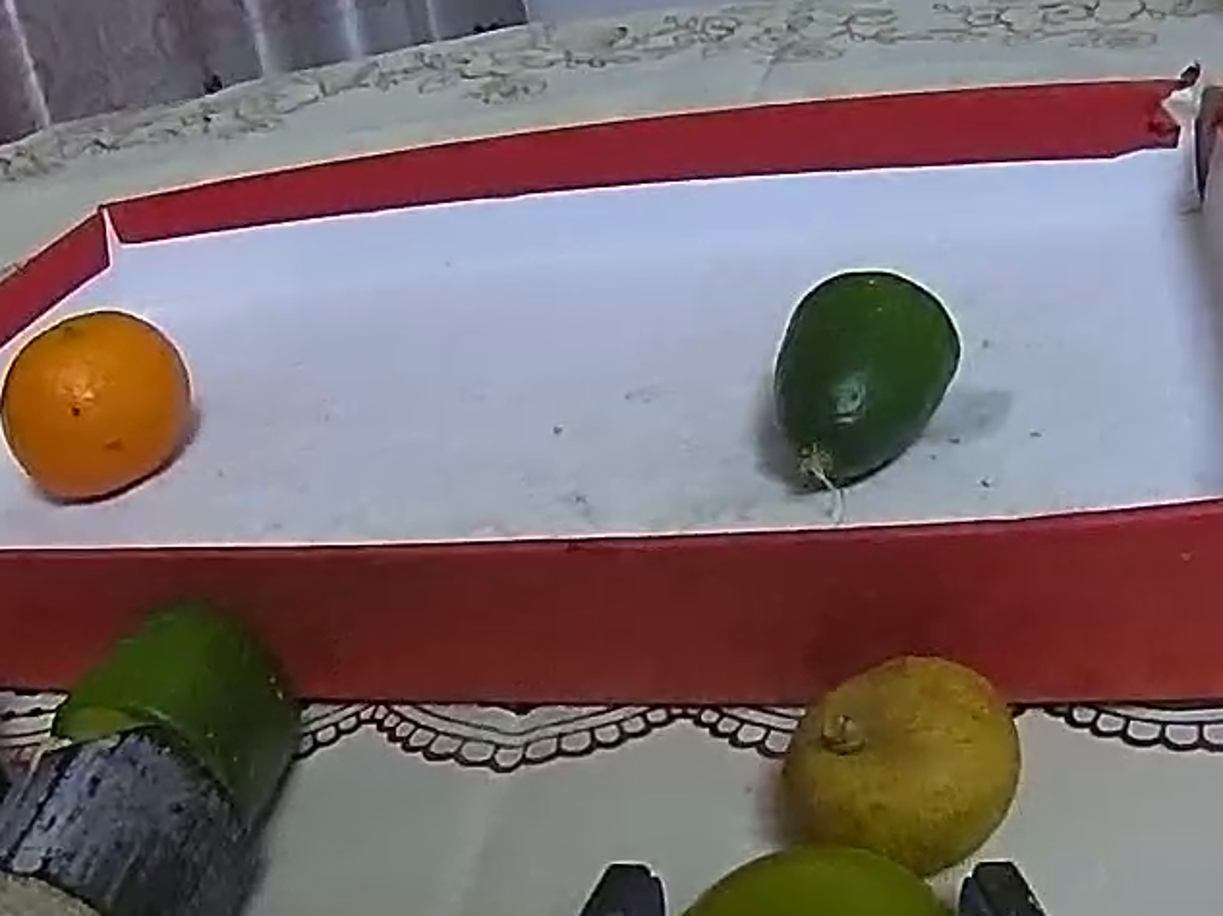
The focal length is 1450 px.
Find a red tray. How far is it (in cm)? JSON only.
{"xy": [534, 605], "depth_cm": 20.3}
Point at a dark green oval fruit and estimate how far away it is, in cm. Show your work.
Pixel: (866, 373)
Endpoints: (781, 343), (931, 419)
Apparent size = √((931 - 781)² + (419 - 343)²) = 168 px
True size ≈ 3.0 cm
Depth = focal length × true size / apparent size = 1450 × 3.0 / 168 = 25.9 cm
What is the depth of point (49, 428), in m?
0.277
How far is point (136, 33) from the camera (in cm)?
100.1
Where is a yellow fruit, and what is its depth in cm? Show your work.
Pixel: (901, 770)
Endpoints: (798, 729), (1016, 793)
Apparent size = √((1016 - 798)² + (793 - 729)²) = 227 px
True size ≈ 2.8 cm
Depth = focal length × true size / apparent size = 1450 × 2.8 / 227 = 17.9 cm
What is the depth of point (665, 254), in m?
0.356
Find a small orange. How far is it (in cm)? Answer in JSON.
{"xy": [93, 406], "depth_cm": 27.8}
